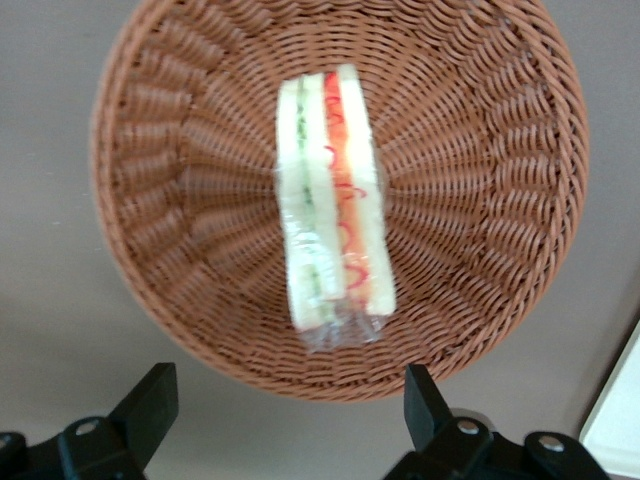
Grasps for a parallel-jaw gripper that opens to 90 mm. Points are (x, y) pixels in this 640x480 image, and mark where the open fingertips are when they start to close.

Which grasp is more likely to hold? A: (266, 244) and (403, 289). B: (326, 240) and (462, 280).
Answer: A

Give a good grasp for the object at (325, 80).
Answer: [[273, 257], [405, 224]]

